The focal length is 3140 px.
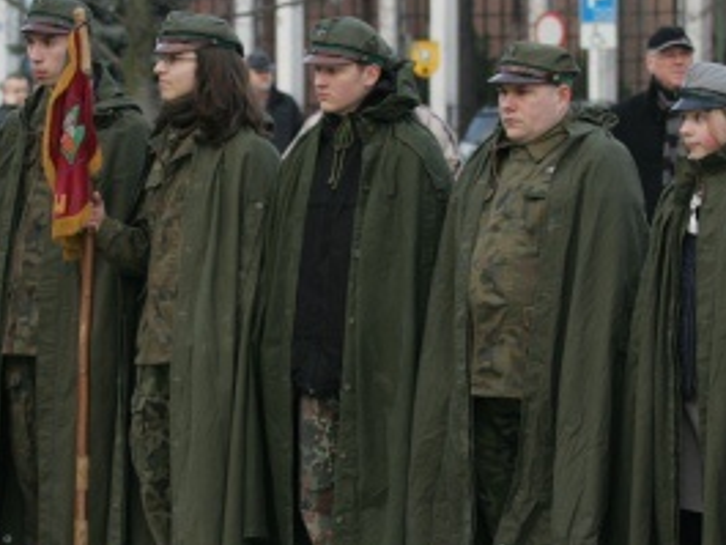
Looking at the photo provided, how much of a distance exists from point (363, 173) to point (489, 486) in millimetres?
1103

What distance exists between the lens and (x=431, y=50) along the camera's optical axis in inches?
1823

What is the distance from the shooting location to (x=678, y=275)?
932 centimetres

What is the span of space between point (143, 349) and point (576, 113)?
70.3 inches

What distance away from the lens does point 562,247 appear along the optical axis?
9.50m

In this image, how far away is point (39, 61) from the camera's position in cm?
1083

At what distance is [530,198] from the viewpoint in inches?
377

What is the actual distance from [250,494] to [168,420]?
51 centimetres

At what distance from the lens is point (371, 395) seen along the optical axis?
393 inches

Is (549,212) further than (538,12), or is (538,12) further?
(538,12)

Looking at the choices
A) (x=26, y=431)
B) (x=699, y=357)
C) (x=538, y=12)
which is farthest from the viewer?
(x=538, y=12)

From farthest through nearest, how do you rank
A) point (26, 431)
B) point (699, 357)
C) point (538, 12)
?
1. point (538, 12)
2. point (26, 431)
3. point (699, 357)

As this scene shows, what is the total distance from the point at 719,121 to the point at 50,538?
2.89m

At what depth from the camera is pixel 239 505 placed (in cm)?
1015

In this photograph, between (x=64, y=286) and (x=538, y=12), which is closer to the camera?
(x=64, y=286)

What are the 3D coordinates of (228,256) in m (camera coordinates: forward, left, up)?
(10.33, 0.44, 0.05)

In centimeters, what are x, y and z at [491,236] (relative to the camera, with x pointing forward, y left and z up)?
(960, -39, 11)

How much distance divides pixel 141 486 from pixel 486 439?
1.43m

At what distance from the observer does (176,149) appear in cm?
1056

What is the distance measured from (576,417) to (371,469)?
86 cm

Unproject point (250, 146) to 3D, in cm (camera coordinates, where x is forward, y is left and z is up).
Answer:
(1044, 37, 42)

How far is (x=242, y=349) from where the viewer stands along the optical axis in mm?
10249
